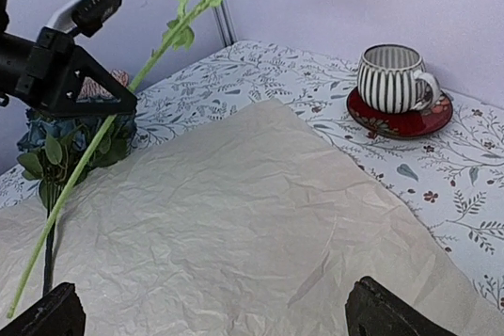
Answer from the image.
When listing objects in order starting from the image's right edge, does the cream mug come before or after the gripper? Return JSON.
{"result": "before"}
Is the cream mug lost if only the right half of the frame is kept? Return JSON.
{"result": "no"}
